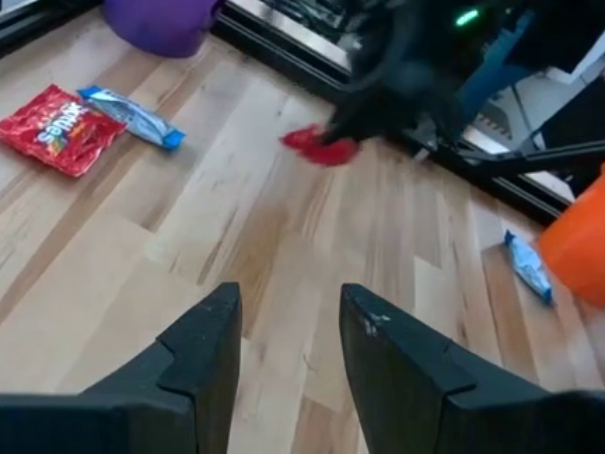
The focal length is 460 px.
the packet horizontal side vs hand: right
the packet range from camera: 375 mm
